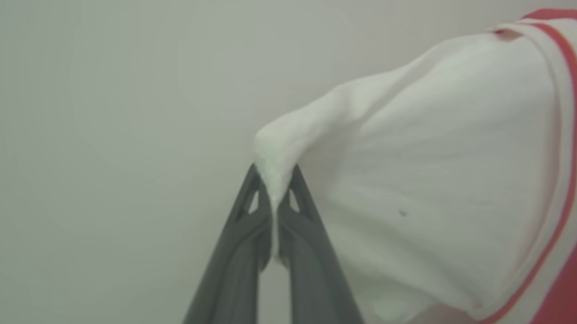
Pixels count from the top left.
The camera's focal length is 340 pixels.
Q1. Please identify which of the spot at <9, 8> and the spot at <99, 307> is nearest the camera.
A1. When the spot at <9, 8> and the spot at <99, 307> are compared by distance to the camera, the closer is the spot at <9, 8>.

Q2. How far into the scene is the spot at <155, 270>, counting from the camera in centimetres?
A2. From the lens, the spot at <155, 270> is about 31.7 cm away.

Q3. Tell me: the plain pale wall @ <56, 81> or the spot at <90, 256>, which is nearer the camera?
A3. In the comparison between the plain pale wall @ <56, 81> and the spot at <90, 256>, the closer to the camera is the plain pale wall @ <56, 81>.

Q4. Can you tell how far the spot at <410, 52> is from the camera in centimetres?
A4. The depth of the spot at <410, 52> is 23.9 cm.

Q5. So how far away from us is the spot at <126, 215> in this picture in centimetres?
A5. Seen from the camera, the spot at <126, 215> lies at a depth of 29.6 cm.

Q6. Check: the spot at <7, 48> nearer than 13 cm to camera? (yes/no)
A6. no

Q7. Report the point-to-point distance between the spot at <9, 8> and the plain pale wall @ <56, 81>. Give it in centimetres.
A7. Measured point to point, the spot at <9, 8> and the plain pale wall @ <56, 81> are 5.8 cm apart.

